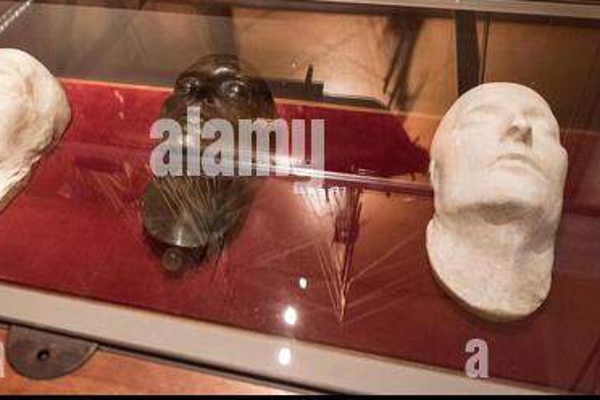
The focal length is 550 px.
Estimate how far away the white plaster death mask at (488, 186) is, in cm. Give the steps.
Edge pixels: (504, 82), (487, 317)
Real size ≈ 38.0 cm
Size in pixels = √((504 − 487)² + (317 − 82)²) = 236 px
Depth = focal length × real size ÷ size in pixels = 550 × 38.0 ÷ 236 = 88.6 cm
